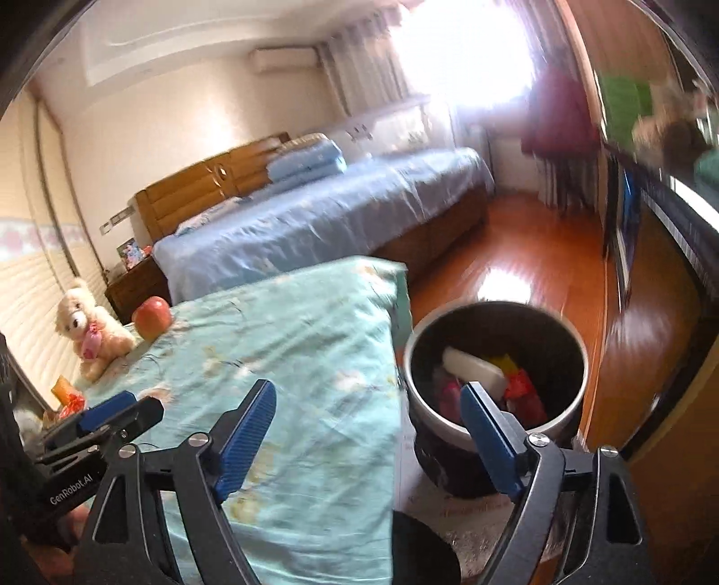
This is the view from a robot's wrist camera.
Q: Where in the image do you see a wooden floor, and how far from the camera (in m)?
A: (517, 252), 1.32 m
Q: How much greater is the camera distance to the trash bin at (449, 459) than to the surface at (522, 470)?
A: approximately 0.17 m
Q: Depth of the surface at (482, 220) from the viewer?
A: approximately 1.65 m
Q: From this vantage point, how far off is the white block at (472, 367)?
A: approximately 0.29 m
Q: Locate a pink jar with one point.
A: I can't spot any pink jar.
